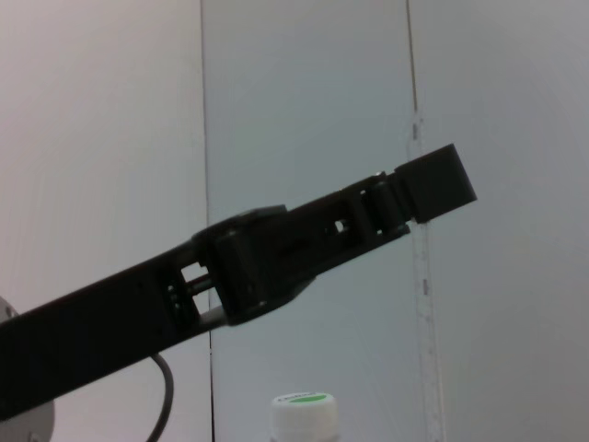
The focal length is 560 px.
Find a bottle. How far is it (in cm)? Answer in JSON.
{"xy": [301, 415], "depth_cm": 25.6}
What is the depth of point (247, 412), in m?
0.736
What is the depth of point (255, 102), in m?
0.757
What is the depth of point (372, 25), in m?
0.605
